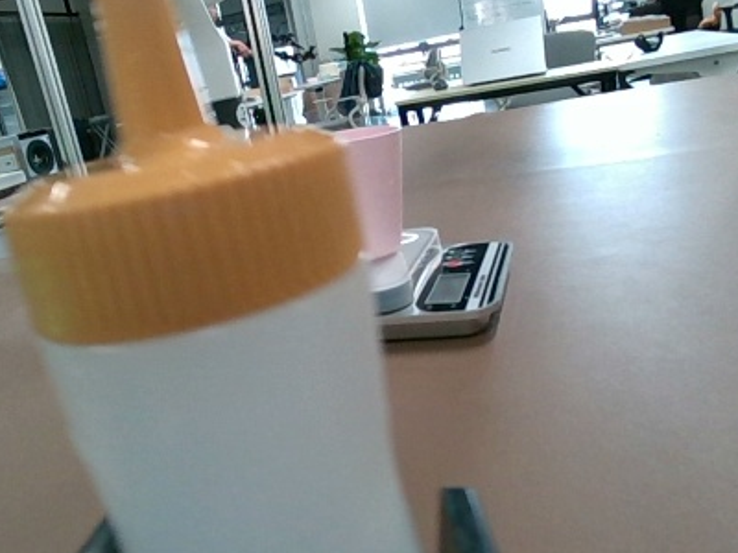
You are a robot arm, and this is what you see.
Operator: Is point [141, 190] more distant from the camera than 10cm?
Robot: no
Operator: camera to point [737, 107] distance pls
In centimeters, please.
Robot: 107.6cm
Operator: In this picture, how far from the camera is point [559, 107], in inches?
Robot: 57.2in
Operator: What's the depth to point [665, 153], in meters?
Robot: 0.840m
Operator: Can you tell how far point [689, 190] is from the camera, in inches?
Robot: 26.1in
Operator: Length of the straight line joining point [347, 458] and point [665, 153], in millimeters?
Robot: 835mm
